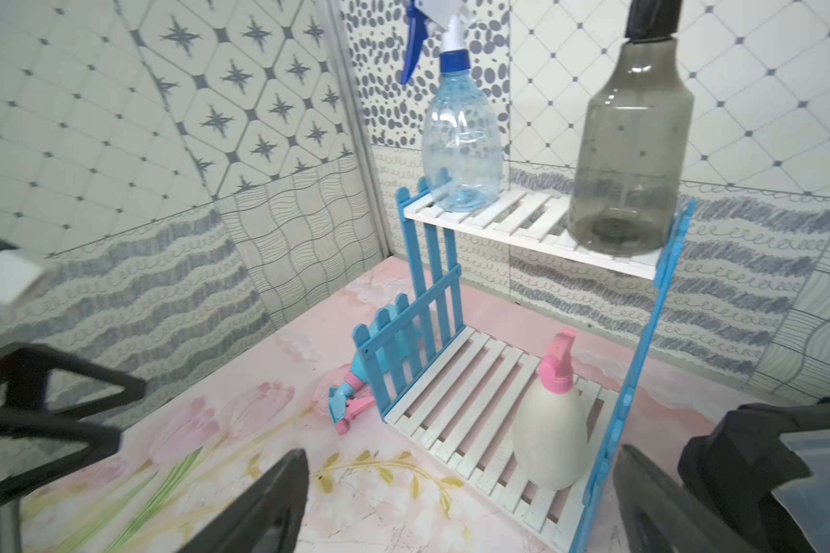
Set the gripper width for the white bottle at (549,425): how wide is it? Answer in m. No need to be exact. 0.07 meters
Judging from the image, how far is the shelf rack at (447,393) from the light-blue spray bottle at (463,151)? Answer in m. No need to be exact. 0.33 meters
